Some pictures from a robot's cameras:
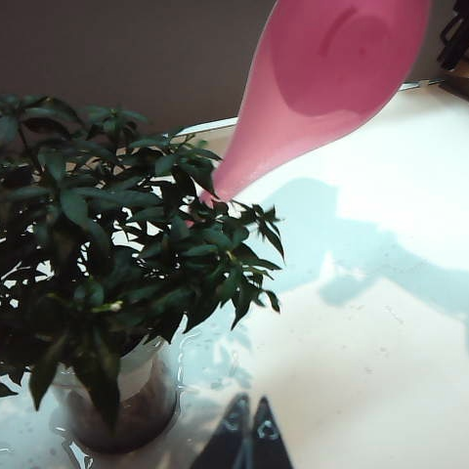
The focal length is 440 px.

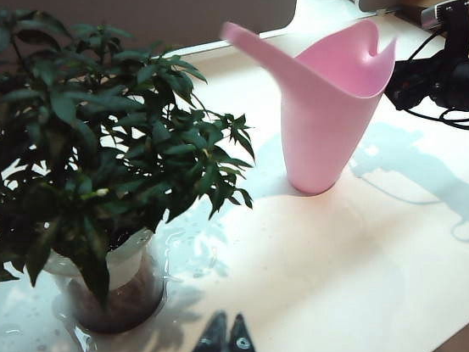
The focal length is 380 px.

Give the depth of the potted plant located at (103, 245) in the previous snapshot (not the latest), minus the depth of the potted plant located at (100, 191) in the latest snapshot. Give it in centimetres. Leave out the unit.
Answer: 3.5
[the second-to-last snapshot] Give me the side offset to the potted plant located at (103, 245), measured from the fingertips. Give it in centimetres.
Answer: 8.1 left
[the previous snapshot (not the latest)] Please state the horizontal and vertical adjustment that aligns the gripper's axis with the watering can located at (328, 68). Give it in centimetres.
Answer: 3.2 right; 2.2 up
